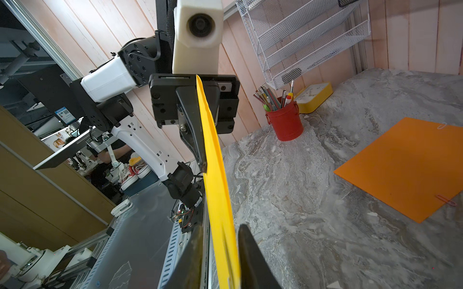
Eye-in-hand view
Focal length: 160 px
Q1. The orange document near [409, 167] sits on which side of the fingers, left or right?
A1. right

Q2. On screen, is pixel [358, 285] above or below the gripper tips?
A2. below

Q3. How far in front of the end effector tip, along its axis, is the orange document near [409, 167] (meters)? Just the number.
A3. 0.193

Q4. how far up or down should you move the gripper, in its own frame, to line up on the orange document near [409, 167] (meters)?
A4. down: 0.088

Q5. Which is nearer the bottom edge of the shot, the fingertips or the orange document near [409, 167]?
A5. the fingertips

